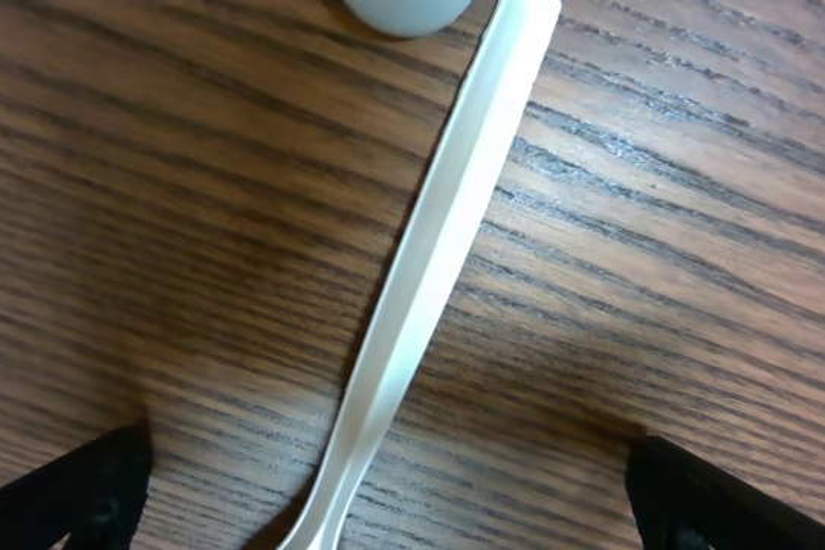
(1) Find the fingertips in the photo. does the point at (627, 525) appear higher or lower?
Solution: lower
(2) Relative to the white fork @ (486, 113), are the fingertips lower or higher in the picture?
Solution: lower
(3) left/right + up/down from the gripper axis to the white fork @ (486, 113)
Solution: 0.016 m right / 0.061 m up
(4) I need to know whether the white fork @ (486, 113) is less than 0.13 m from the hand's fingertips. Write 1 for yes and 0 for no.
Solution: 1
